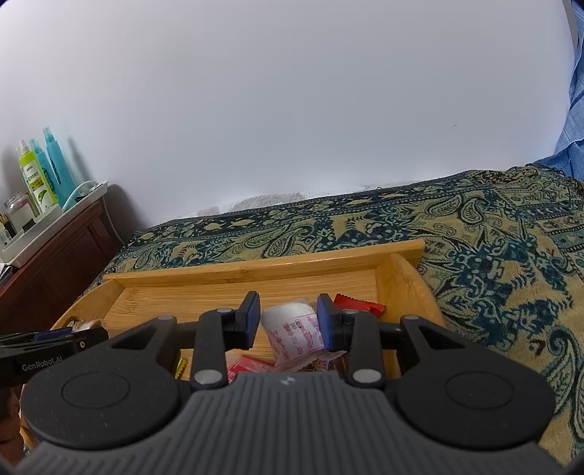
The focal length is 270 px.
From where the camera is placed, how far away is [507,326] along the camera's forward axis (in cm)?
13.0

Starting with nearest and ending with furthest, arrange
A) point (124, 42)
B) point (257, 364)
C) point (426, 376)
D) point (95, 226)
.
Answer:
point (426, 376) < point (257, 364) < point (124, 42) < point (95, 226)

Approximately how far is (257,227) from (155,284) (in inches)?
5.97

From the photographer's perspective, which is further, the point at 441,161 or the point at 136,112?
the point at 136,112

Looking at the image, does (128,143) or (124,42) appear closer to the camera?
(124,42)

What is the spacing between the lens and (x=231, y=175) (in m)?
0.462

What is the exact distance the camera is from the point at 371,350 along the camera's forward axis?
0.069 metres

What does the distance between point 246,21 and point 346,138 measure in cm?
24.3

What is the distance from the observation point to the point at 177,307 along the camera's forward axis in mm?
237

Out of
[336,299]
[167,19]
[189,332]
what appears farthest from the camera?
[167,19]

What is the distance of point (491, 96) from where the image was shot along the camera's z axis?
303 millimetres

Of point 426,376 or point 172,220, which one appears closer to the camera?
point 426,376

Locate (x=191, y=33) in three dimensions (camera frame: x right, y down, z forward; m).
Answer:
(-0.155, -0.318, 0.329)

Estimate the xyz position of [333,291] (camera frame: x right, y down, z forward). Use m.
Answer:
(0.034, 0.044, 0.203)

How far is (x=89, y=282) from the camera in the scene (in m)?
0.414

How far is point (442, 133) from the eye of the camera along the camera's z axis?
0.359 m

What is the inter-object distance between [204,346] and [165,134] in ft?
1.540

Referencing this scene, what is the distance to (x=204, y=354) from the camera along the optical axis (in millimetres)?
65

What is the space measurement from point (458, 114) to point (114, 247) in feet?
2.244

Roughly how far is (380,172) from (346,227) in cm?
17.0

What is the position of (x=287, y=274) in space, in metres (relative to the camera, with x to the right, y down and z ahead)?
(-0.001, 0.035, 0.229)

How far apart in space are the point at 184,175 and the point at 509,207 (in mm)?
517

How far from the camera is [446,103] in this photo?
33.2cm
